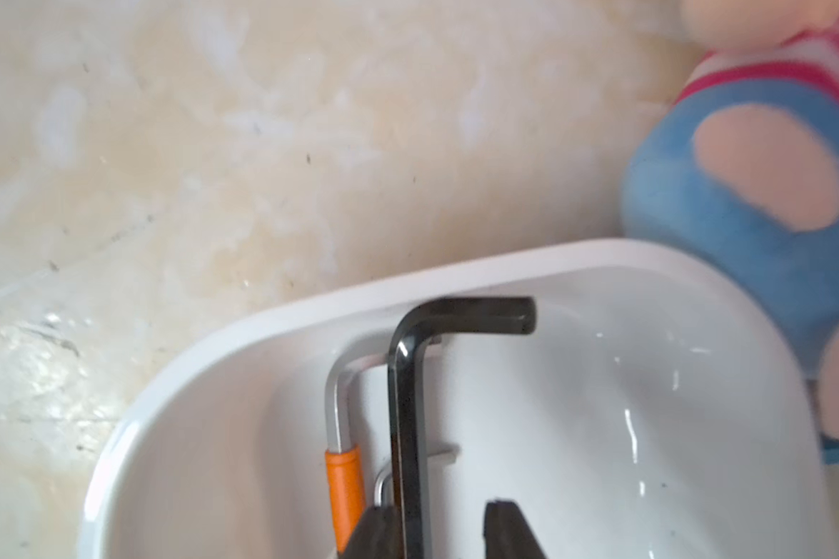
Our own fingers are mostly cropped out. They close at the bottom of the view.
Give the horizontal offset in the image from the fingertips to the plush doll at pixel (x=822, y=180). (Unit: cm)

8 right

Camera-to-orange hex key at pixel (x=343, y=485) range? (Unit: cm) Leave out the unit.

15

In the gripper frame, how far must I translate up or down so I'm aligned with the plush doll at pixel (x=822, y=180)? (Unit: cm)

6 up

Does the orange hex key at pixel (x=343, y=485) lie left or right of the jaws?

left

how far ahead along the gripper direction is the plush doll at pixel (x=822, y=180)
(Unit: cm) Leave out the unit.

4

